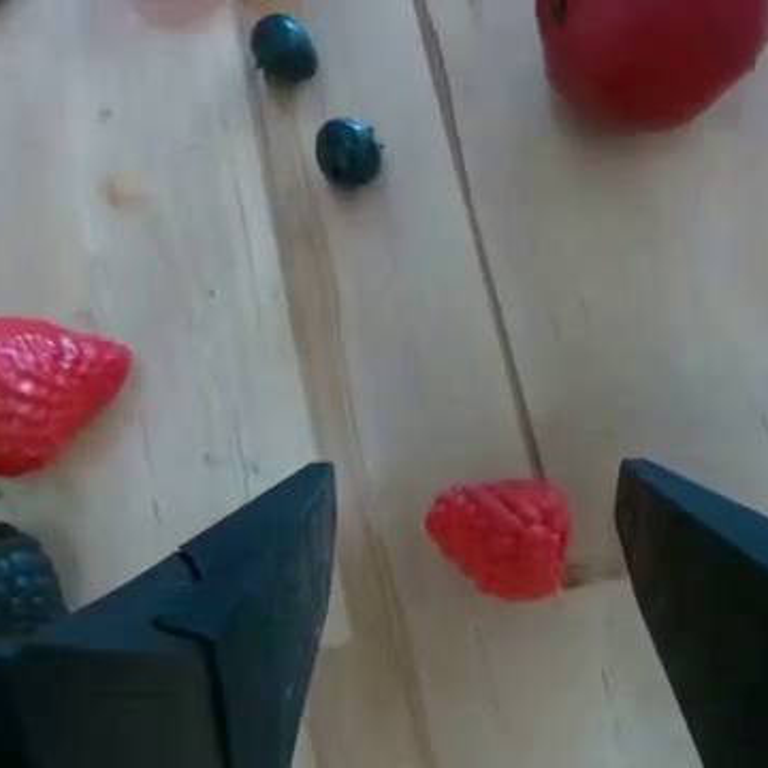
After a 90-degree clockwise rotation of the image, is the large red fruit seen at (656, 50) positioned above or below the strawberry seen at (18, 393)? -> below
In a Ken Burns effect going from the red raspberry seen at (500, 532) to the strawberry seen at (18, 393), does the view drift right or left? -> left
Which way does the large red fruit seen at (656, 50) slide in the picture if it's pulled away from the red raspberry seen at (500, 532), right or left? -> right
